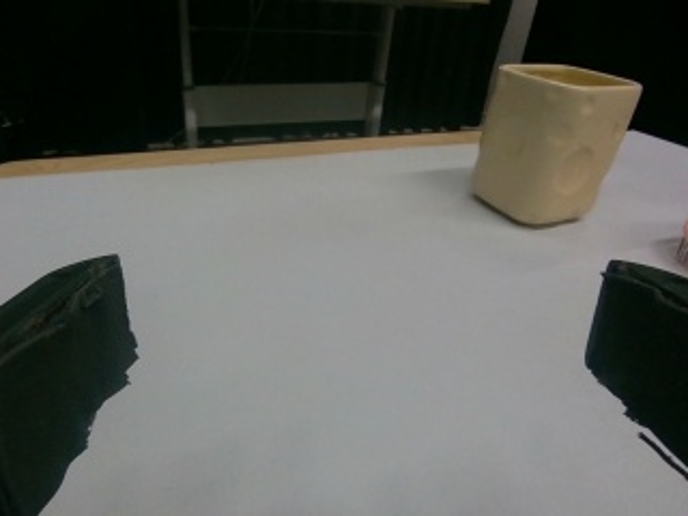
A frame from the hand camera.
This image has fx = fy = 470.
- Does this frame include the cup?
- yes
